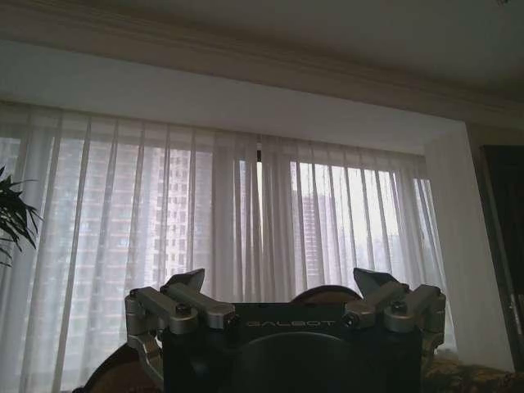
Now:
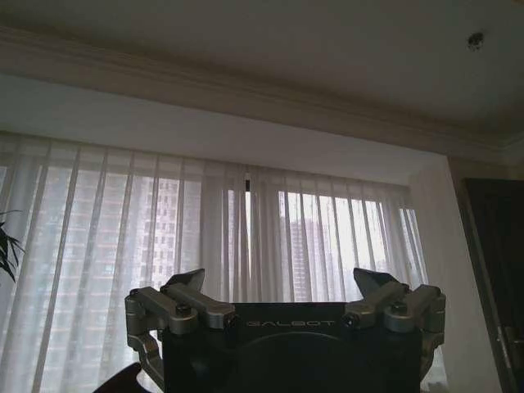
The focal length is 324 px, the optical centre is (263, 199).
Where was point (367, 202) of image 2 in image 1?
[380, 173]
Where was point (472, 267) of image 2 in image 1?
[488, 236]
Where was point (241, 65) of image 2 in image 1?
[250, 30]
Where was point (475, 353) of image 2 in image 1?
[488, 321]
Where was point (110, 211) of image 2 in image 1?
[123, 186]
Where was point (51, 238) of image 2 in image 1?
[67, 213]
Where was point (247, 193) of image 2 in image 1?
[259, 164]
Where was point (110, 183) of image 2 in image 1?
[122, 157]
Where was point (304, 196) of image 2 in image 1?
[317, 166]
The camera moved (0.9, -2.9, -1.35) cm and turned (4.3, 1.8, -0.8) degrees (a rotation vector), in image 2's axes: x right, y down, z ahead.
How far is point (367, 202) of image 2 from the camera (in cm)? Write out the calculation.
In image 1: (380, 173)
Lens distortion: small
Corrected for the turn = (380, 173) rotated by (-4.3, -1.8, 0.8) degrees = (368, 199)
Disparity in y = 199 − 202 = -3 px, too small to triangulate
Estimated depth ≈ 313.7 cm
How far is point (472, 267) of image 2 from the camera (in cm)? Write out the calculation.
In image 1: (488, 236)
Lens distortion: small
Corrected for the turn = (488, 236) rotated by (-4.3, -1.8, 0.8) degrees = (475, 263)
Disparity in y = 263 − 267 = -4 px, too small to triangulate
Estimated depth ≈ 214.6 cm
